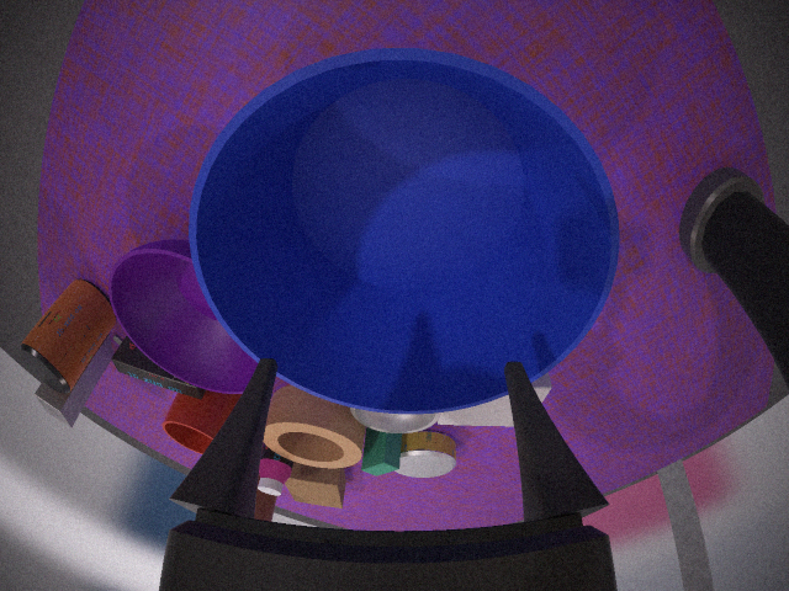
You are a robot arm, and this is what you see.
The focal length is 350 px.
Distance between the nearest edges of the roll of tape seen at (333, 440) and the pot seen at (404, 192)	13.9 centimeters
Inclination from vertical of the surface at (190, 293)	89°
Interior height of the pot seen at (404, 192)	9.6 centimeters
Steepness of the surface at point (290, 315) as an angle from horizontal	84°
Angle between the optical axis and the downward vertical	40°
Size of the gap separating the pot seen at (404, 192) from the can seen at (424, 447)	20.0 centimeters
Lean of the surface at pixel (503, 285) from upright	13°
